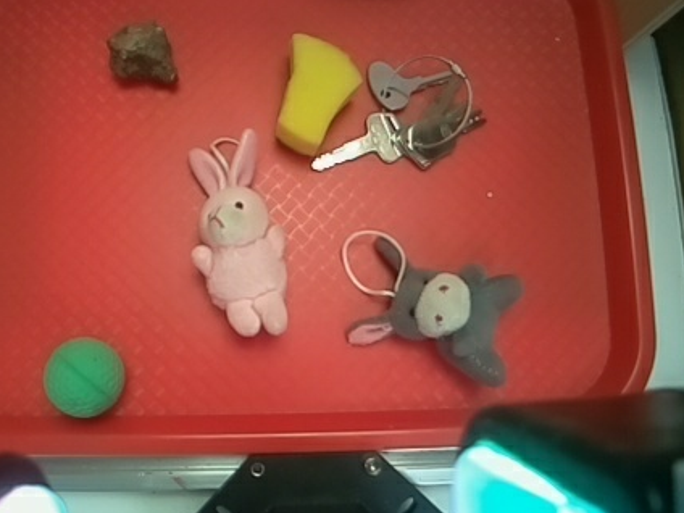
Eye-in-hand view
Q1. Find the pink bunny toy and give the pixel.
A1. (237,239)

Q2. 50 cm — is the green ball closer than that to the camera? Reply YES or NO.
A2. YES

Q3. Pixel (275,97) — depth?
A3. 30.3 cm

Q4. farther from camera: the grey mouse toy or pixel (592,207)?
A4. Pixel (592,207)

